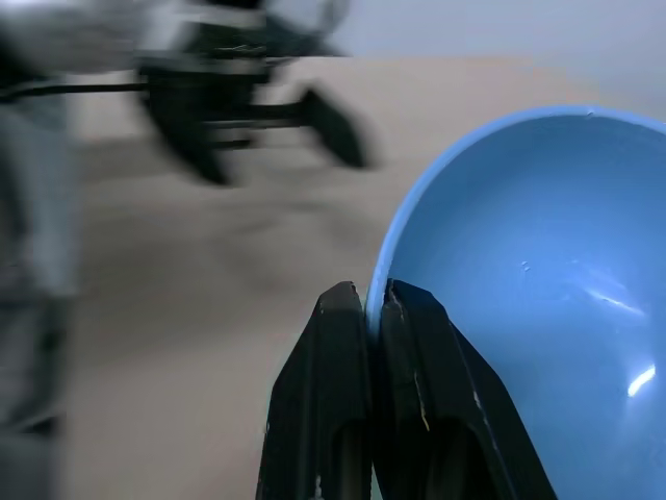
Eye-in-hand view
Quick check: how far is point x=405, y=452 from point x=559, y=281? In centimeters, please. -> 9.5 cm
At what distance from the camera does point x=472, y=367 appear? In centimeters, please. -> 6.6 cm
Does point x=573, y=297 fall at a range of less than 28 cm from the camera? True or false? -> True
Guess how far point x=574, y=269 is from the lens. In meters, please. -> 0.131 m
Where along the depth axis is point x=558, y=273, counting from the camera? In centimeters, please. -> 13.0 cm
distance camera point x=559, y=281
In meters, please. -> 0.129 m
